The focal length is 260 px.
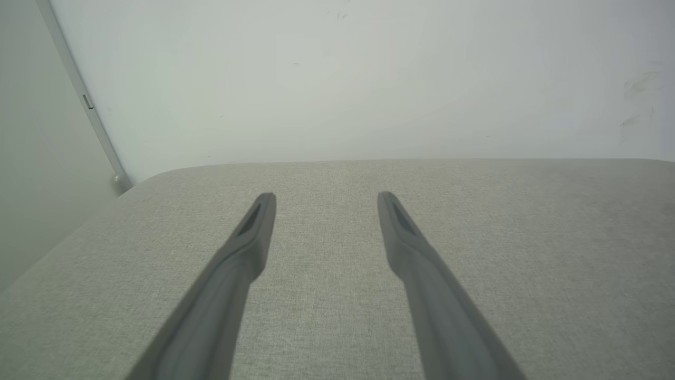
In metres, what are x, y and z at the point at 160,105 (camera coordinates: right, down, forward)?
(-0.462, -0.199, 0.659)

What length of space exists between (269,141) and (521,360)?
2.140 feet

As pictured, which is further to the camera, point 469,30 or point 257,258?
point 469,30

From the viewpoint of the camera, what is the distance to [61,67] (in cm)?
57.3

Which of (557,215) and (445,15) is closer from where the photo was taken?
(557,215)

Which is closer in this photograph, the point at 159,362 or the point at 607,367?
the point at 159,362

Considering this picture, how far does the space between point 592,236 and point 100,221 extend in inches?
25.36

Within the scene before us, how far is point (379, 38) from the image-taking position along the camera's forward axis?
1.853 feet

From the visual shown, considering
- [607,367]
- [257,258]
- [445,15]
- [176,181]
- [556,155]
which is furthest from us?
[556,155]

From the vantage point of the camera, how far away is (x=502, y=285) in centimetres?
23.4

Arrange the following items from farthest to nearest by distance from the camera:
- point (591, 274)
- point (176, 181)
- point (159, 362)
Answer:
point (176, 181) → point (591, 274) → point (159, 362)

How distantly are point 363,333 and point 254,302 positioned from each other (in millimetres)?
99

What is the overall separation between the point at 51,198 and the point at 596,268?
981 millimetres

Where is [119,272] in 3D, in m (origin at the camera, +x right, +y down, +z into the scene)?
(-0.235, 0.098, 0.268)

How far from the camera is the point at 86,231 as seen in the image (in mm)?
345

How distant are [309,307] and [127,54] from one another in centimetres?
73.6

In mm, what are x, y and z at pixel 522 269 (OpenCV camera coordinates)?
(179, 86, 245)

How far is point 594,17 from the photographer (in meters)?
0.526

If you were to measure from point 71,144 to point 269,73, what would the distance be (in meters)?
0.530

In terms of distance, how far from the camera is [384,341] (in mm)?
200

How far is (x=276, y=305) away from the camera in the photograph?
8.94 inches

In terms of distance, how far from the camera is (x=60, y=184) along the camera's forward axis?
587 millimetres

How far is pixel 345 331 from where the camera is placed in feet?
0.680
